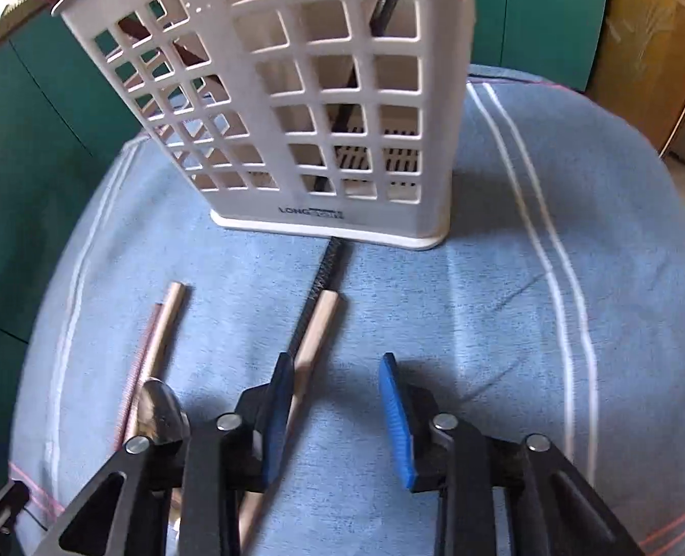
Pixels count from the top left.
- How much distance separates the camera from the spot at (x=149, y=205)?
Options: 5.2 inches | 7.9 inches
- 7.9 inches
- Q: distance between the spot at (x=277, y=305) and the cream chopstick near (x=312, y=341)?
Options: 1.1 inches | 0.7 inches | 1.8 inches | 0.4 inches
- 1.1 inches
- i need the depth for the cream chopstick near (x=312, y=341)
Options: 2.5 inches | 5.3 inches
- 5.3 inches
